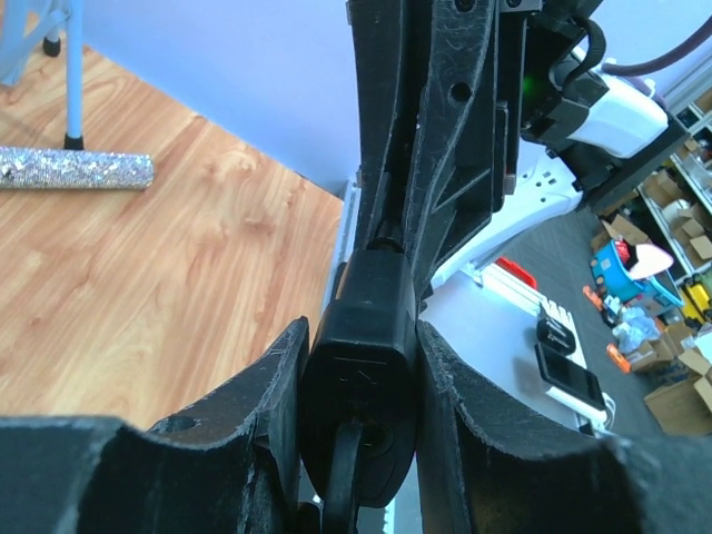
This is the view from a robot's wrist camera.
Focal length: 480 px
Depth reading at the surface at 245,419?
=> From the lens, the surface at 245,419 is about 7.6 cm away.
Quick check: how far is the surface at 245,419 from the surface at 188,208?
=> A string stretched from the surface at 245,419 to the surface at 188,208 would measure 56.2 cm.
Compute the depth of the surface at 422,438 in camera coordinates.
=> The camera is separated from the surface at 422,438 by 12.2 cm.
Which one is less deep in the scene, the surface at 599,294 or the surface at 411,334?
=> Of the surface at 599,294 and the surface at 411,334, the shallower in depth is the surface at 411,334.
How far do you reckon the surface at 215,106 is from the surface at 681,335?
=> The estimated distance from the surface at 681,335 to the surface at 215,106 is 364.6 cm.
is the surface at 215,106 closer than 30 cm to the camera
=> No
